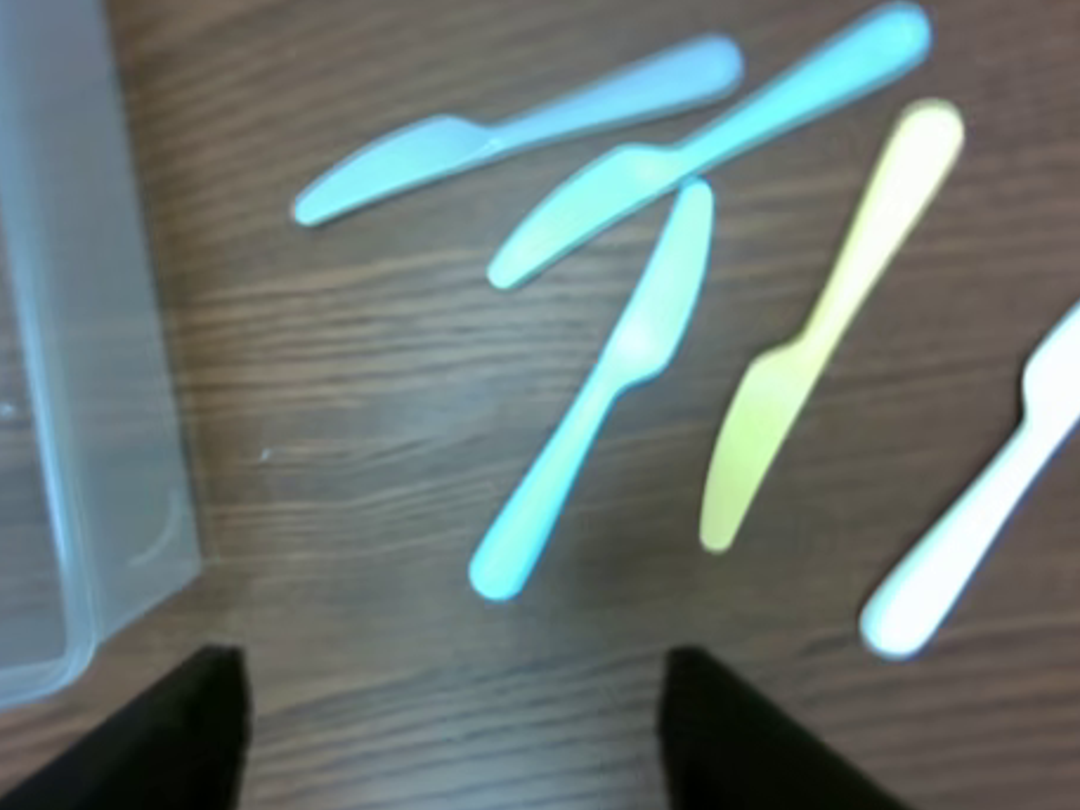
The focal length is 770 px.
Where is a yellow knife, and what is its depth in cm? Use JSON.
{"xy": [922, 152], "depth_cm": 26.4}
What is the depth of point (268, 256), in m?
0.311
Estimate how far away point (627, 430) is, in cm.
28.9
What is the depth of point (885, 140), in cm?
27.1
